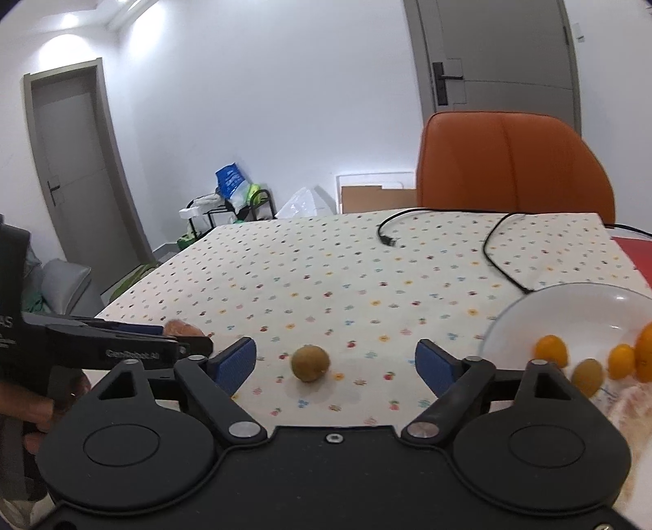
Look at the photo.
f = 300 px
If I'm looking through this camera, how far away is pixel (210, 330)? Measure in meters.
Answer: 0.287 meters
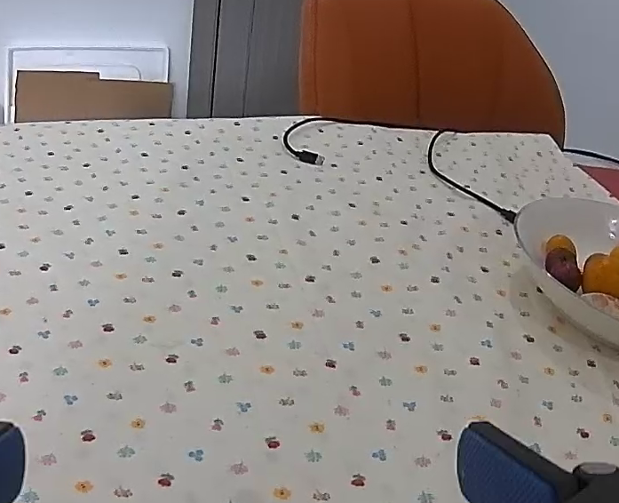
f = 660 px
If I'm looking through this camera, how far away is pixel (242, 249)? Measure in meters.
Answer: 0.473 meters
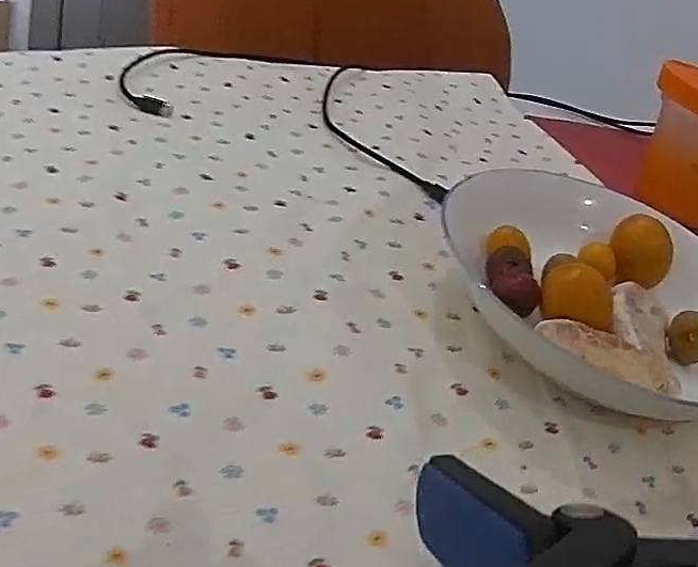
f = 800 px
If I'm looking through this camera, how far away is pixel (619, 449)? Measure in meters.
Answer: 0.349 meters
